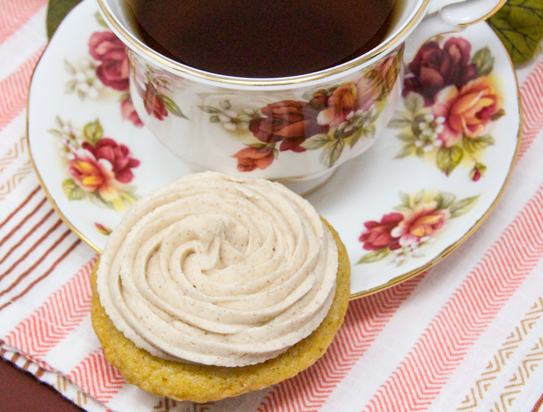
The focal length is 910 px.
What's the depth of the frosted pumpkin sugar cookie in this frame in centimetres?
Answer: About 24.1 cm
What's the depth to the surface at (39,211) in centimetres?
Answer: About 29.2 cm
How far into the scene is the surface at (78,160), counting from the camera in centimetres?
Answer: About 29.2 cm
Next, the distance between the frosted pumpkin sugar cookie located at (218,287) and the surface at (11,222). Use centimetres.
Answer: About 8.5 cm
How distant is the surface at (39,211) from the surface at (78,160) in centimetres?
Answer: About 2.0 cm
How far into the scene is the surface at (11,222), counting from the camera in centimetres?
Answer: About 28.9 cm
Can you tell how far the surface at (261,113) is from the camera in centimetres?
Answer: About 25.4 cm
